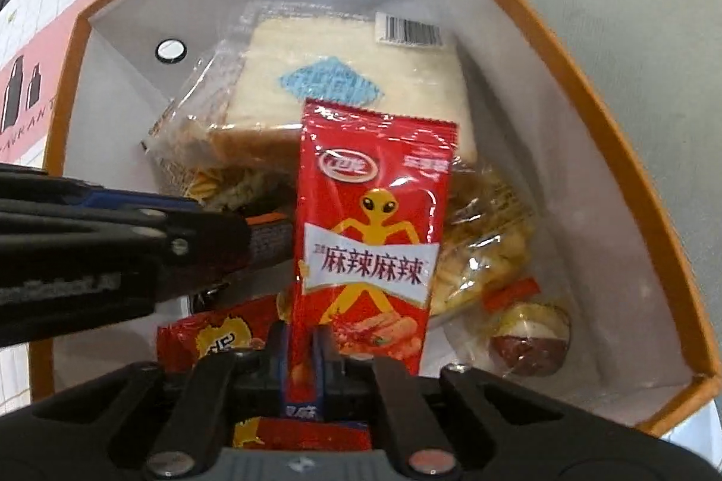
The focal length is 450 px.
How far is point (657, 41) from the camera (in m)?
0.203
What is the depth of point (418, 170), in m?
0.142
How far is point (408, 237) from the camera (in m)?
0.141
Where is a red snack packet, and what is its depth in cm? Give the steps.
Position in the image: (374, 175)
Edge pixels: (295, 250), (433, 272)
Apparent size = √((433 - 295)² + (272 - 250)²) = 140 px
True size ≈ 4.6 cm
Distance = focal length · true size / apparent size = 450 · 4.6 / 140 = 14.8 cm
